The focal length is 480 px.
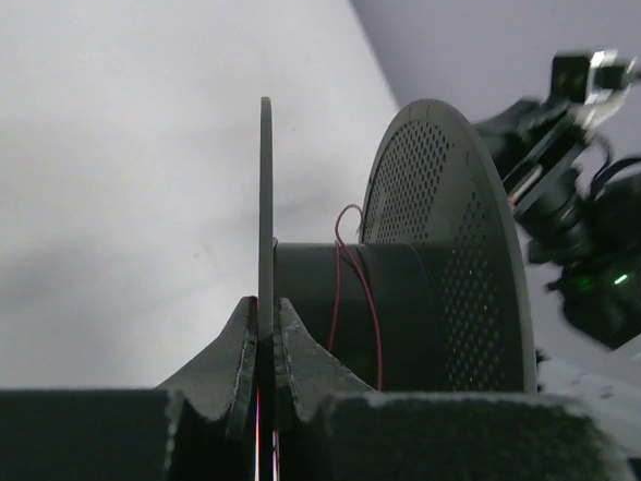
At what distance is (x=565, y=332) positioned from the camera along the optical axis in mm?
849

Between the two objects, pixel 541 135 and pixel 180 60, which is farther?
pixel 180 60

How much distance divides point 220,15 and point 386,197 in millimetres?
483

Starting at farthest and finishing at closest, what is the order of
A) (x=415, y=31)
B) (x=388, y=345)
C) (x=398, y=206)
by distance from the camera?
1. (x=415, y=31)
2. (x=398, y=206)
3. (x=388, y=345)

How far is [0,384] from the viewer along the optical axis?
311 millimetres

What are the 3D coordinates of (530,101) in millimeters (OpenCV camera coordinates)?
(173, -115, 410)

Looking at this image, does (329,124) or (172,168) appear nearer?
(172,168)

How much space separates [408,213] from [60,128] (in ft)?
1.141

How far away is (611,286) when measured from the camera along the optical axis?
41.9 centimetres

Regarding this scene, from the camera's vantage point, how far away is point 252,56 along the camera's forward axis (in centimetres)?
60.6

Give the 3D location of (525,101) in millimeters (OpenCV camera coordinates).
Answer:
(171, -116, 414)

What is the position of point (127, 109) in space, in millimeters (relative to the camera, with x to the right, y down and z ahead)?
(-191, -129, 451)

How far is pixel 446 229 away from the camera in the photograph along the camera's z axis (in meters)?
0.159

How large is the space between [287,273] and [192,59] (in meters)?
0.441

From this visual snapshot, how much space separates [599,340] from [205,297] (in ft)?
1.189

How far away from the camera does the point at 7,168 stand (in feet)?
1.172

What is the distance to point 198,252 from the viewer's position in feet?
1.509

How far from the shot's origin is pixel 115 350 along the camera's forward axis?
0.374 meters

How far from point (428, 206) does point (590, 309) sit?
0.334 metres

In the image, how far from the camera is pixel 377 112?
0.773m

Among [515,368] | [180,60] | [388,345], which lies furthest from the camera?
[180,60]

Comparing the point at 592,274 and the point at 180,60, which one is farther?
the point at 180,60

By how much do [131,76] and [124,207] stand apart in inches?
5.73
